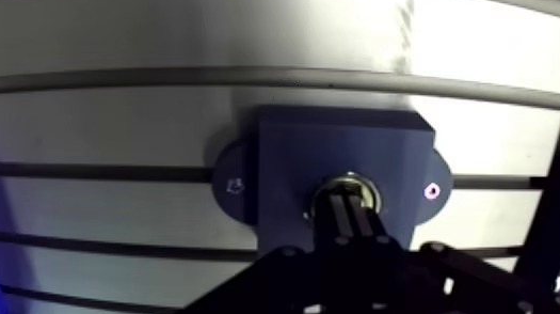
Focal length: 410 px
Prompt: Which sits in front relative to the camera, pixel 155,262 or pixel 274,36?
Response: pixel 274,36

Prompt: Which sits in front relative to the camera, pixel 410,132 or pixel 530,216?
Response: pixel 410,132

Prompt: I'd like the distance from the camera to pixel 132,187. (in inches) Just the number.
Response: 7.9

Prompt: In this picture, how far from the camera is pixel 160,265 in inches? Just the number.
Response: 8.8

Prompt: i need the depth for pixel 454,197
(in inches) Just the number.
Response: 8.1

